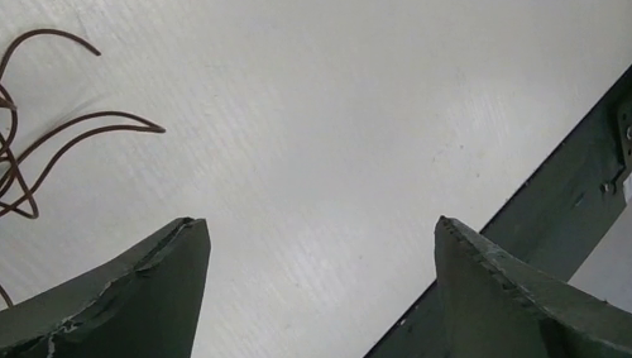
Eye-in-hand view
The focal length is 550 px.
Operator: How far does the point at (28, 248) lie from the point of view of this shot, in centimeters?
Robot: 22.5cm
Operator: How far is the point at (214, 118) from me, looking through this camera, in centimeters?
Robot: 25.8cm
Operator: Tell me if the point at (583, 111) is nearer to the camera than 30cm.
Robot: no
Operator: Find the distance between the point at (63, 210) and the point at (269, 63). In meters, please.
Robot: 0.114m
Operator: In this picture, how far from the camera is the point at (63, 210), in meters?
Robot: 0.229m
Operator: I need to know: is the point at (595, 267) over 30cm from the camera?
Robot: yes
